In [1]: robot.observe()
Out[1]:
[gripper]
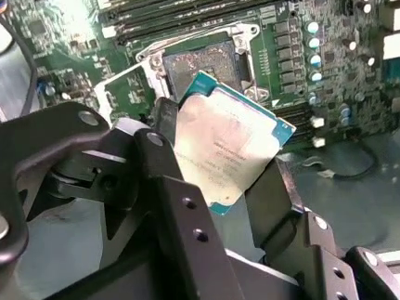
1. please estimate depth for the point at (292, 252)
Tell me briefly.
Estimated at 11.1 cm.
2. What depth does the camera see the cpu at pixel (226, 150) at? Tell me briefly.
Roughly 14.6 cm.
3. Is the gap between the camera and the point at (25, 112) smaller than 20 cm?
no
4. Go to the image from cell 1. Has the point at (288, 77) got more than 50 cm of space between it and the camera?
no
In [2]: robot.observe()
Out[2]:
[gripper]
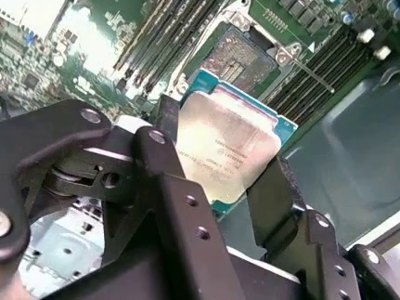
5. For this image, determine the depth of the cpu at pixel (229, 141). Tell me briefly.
About 14.7 cm from the camera.
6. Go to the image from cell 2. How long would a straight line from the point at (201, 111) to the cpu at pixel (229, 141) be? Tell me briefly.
About 1.7 cm apart.
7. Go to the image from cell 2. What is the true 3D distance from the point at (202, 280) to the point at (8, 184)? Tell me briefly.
I get 4.1 cm.
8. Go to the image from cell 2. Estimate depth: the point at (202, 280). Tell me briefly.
Depth: 6.5 cm.
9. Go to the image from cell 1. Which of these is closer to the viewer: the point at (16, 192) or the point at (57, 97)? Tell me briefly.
Should be the point at (16, 192).
